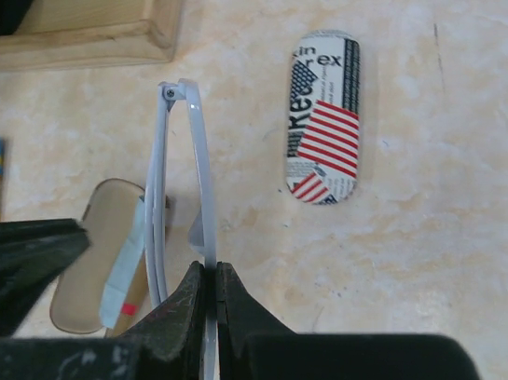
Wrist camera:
[request] Along the viewing direction, how far away is the flag-print case?
[reply] roughly 0.307 metres
[request] how wide would u say the flag-print case is
[reply] roughly 0.058 metres
[request] If I'm looking through this camera, how far away is the light-blue cloth at pixel (122, 274)?
[reply] roughly 0.368 metres
[request] How long is the flag-print case at its longest point?
[reply] roughly 0.156 metres
